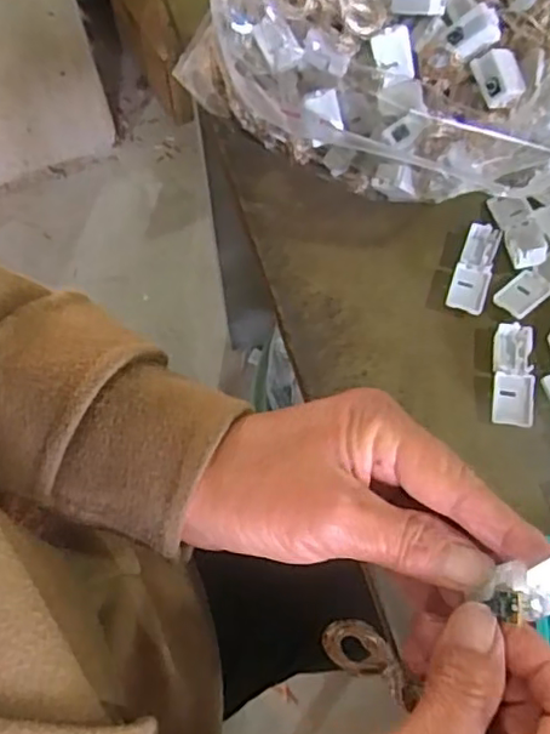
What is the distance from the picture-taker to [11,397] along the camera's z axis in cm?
25.1

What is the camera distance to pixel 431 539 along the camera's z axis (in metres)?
0.24

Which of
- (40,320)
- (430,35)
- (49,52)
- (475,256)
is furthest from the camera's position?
(49,52)

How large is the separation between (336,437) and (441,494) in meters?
0.04

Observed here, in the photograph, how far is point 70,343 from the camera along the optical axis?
0.27 metres

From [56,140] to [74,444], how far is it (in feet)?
3.71

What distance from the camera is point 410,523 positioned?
0.24 meters

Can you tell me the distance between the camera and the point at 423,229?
1.356 feet

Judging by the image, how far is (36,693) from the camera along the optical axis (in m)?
0.19

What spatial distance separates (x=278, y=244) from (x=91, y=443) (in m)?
0.20

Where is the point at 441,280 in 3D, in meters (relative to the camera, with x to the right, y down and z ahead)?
(0.093, -0.048, 0.397)

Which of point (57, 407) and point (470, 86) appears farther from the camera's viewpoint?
point (470, 86)

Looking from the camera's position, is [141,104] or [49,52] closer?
[49,52]

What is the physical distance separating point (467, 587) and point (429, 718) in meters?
0.05

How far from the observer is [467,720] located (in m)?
0.21

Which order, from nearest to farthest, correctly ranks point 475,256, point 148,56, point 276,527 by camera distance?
1. point 276,527
2. point 475,256
3. point 148,56

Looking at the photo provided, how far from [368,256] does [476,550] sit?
20.7 centimetres

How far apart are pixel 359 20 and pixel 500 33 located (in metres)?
0.07

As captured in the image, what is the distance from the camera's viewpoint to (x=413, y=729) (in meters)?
0.21

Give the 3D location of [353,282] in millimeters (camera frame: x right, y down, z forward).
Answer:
(44, -48, 398)

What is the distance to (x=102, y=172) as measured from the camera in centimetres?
130.6

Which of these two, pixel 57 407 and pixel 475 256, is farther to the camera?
pixel 475 256

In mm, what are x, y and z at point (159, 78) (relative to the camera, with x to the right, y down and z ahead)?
(-217, -537, 1313)
